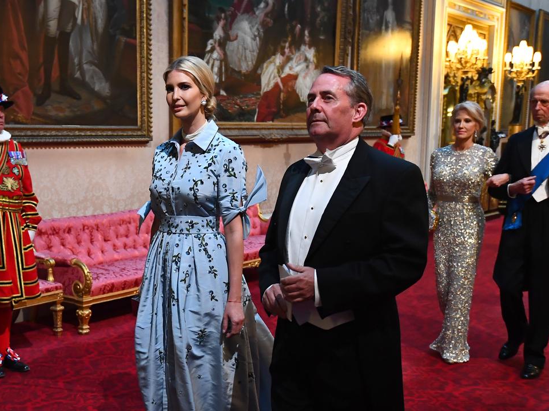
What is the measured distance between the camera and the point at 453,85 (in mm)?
11252

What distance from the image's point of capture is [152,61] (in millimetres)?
6503

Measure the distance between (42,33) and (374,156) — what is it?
4283mm

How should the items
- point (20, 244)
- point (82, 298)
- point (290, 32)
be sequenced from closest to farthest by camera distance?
point (20, 244) → point (82, 298) → point (290, 32)

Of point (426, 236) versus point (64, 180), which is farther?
point (64, 180)

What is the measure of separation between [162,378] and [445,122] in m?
9.30

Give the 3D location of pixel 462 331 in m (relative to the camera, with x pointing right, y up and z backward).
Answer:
(1.39, -0.93, -4.67)

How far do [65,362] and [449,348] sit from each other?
2.78 m

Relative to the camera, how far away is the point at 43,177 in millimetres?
5740

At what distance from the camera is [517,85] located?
12.4 meters

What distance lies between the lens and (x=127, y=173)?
21.3ft

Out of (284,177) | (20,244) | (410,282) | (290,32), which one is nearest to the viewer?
(410,282)

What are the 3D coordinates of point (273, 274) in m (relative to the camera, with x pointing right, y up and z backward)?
(0.00, -0.26, -2.38)

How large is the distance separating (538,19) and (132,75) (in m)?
10.2

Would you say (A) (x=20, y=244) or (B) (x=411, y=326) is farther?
(B) (x=411, y=326)

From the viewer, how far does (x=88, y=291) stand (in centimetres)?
528

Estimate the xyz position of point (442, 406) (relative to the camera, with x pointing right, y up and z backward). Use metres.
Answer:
(1.04, -1.24, -3.89)

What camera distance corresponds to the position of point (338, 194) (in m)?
2.14

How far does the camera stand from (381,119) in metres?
9.49

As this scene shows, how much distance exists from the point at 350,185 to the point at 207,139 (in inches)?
35.5

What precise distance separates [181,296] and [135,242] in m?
3.75

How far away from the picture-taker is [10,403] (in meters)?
3.92

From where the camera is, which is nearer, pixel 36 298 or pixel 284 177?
pixel 284 177
